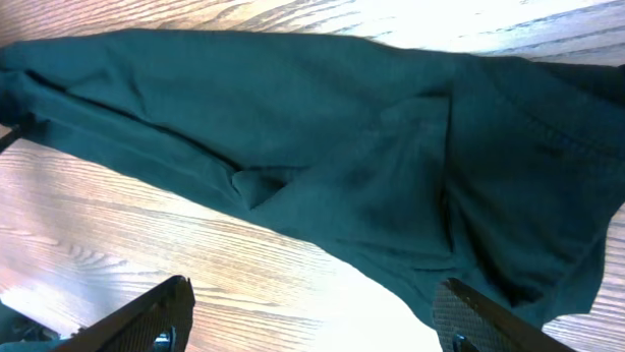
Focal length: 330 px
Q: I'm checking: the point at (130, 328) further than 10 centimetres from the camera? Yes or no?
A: no
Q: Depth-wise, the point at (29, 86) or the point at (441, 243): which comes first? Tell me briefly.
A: The point at (441, 243), it seems.
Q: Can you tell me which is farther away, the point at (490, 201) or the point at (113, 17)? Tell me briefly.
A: The farther one is the point at (113, 17).
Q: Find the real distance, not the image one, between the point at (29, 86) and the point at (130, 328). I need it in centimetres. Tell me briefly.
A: It's about 44.3 centimetres.
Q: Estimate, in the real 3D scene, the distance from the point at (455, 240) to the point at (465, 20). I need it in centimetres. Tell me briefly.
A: I get 12.5 centimetres.
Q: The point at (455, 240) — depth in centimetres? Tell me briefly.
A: About 19.0 centimetres.
